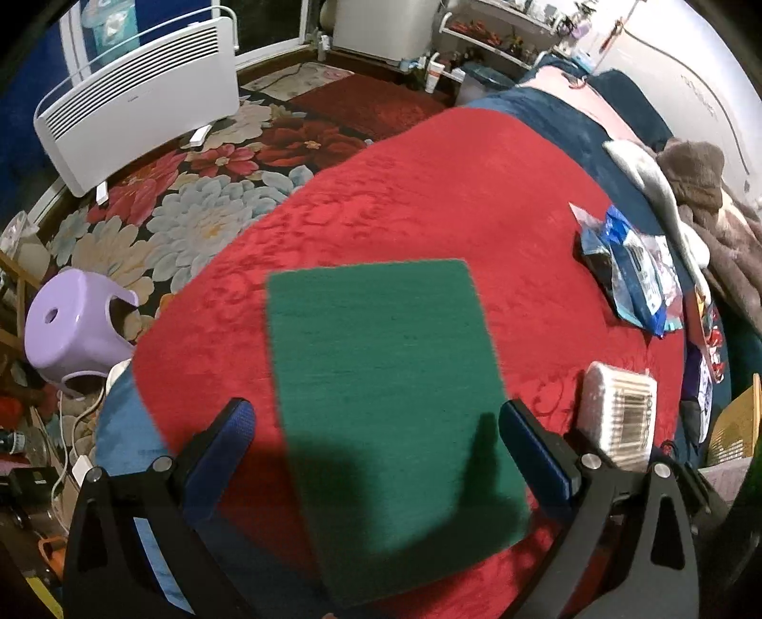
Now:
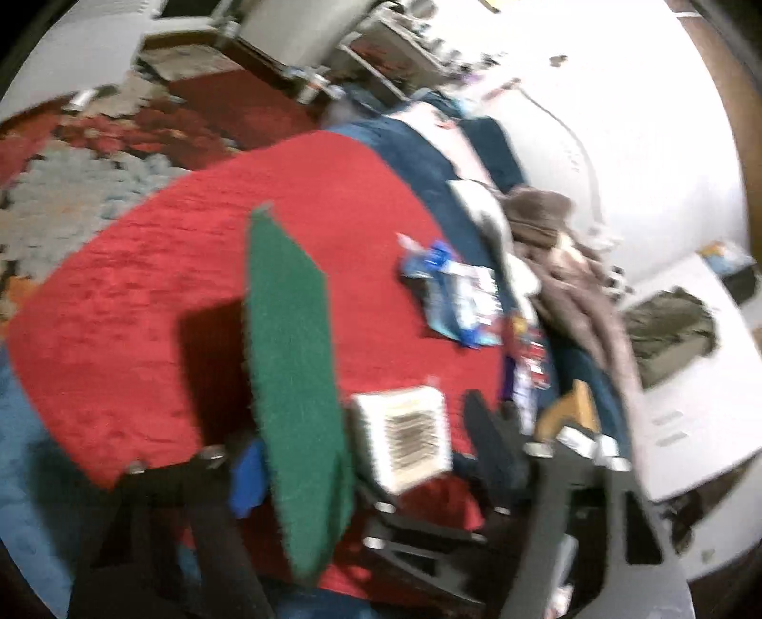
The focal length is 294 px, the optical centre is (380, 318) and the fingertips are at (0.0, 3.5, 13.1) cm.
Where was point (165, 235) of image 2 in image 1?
[294, 233]
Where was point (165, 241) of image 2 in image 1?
[294, 239]
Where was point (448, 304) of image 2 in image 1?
[632, 284]
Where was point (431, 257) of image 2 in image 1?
[610, 228]
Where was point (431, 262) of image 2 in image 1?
[611, 234]
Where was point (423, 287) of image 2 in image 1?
[606, 265]
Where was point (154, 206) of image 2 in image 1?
[283, 208]
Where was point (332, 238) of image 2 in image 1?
[493, 217]
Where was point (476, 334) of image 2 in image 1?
[660, 318]
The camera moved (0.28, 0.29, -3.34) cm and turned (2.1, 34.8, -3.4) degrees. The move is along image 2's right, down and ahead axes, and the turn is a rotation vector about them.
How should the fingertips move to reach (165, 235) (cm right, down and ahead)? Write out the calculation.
Same point in image 1: (294, 233)
Lens distortion: too large to triangulate
Depth ≈ 13.7 cm
Right of the camera ≈ -13.0 cm
Down from the camera ≈ -5.0 cm
From the fingertips = (right, down, depth) - fingertips = (-13.0, -5.0, 13.7) - (0.0, 3.5, 13.1) = (-13.0, -8.5, 0.6) cm
Between the fingers? no
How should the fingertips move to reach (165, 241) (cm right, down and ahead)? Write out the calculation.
Same point in image 1: (294, 239)
Lens distortion: too large to triangulate
Depth ≈ 13.6 cm
Right of the camera ≈ -12.8 cm
Down from the camera ≈ -4.6 cm
From the fingertips = (right, down, depth) - fingertips = (-12.8, -4.6, 13.6) - (0.0, 3.5, 13.1) = (-12.8, -8.1, 0.5) cm
Between the fingers? no
